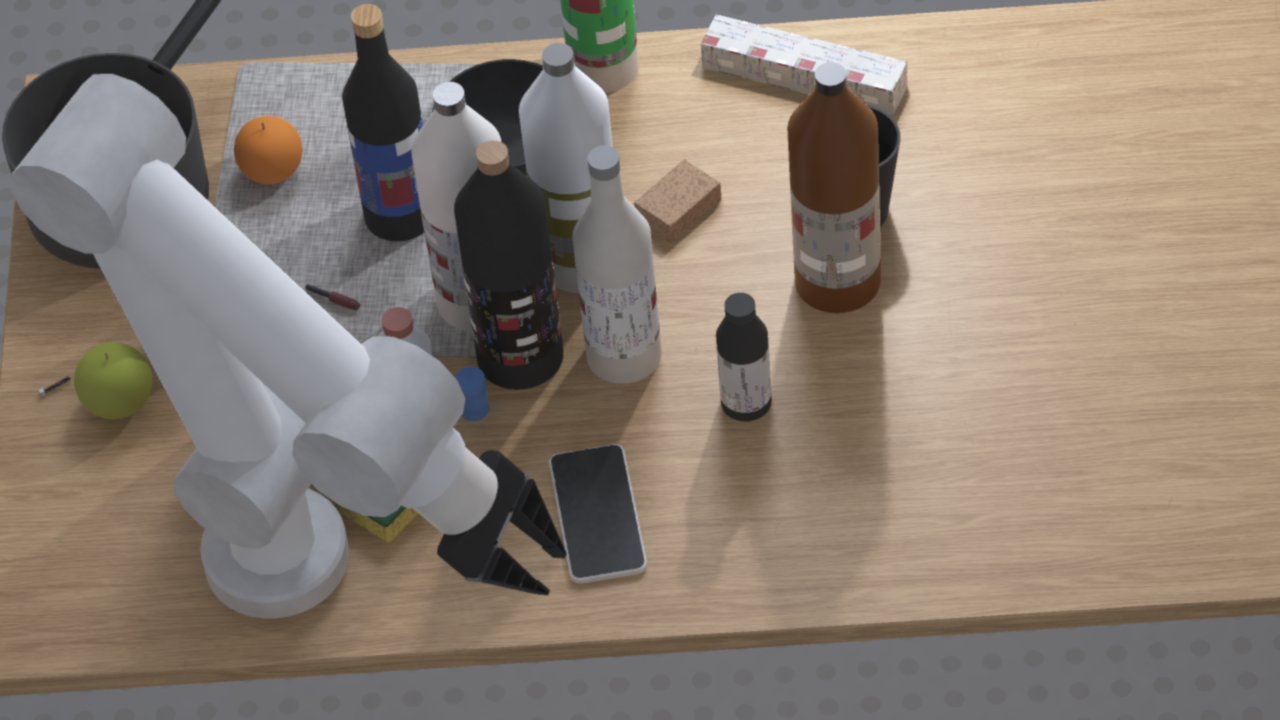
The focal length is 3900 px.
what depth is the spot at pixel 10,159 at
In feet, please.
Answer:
13.1 feet
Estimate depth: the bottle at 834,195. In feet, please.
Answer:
12.5 feet
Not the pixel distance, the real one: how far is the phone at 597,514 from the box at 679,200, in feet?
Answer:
1.3 feet
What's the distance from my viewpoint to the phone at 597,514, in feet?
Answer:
12.4 feet
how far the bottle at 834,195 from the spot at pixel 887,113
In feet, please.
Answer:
0.6 feet
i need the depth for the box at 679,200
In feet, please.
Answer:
13.1 feet
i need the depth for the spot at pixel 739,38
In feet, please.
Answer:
13.5 feet
